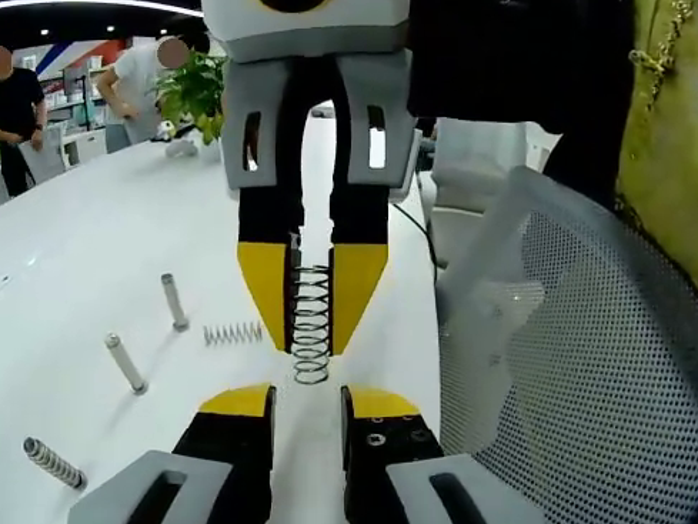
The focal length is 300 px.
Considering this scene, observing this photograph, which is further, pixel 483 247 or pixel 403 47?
pixel 483 247

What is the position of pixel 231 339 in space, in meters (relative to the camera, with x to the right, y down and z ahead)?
(-0.101, 0.069, 0.245)

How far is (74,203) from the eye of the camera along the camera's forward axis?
467mm

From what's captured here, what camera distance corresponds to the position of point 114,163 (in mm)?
772

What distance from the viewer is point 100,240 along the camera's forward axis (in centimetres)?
35.2

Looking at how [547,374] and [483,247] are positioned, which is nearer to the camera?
[547,374]

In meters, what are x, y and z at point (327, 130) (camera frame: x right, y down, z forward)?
(-0.088, -0.596, 1.277)

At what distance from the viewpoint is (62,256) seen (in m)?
0.30

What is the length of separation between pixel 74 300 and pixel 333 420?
0.31 meters

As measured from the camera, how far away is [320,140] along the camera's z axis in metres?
1.05

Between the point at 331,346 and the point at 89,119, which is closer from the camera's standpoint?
the point at 331,346

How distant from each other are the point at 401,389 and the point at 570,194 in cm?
21.7

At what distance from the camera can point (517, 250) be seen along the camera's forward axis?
24.7cm

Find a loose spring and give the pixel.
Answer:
[231,333]

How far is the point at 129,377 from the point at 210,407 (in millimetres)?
151

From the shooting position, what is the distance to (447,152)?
46.72 inches

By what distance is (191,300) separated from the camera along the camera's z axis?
27.8 centimetres

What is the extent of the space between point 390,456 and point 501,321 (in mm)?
207
